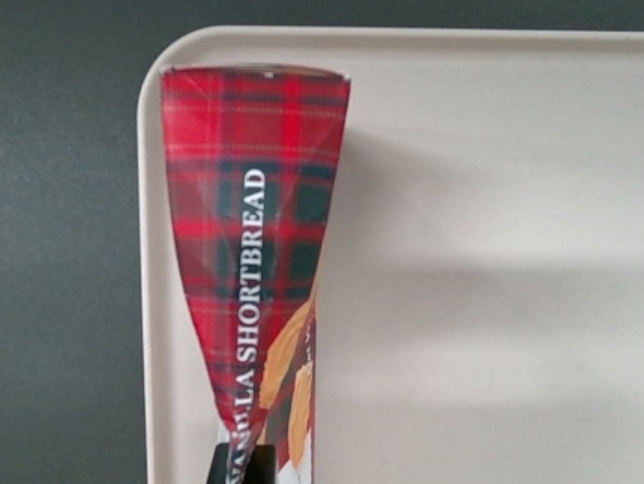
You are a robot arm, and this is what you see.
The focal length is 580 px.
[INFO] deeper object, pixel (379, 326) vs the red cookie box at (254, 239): pixel (379, 326)
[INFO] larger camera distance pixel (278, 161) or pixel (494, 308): pixel (494, 308)
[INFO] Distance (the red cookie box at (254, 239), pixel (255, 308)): 1.5 cm
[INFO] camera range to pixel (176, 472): 24.2 cm
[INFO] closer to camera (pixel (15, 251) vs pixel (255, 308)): pixel (255, 308)
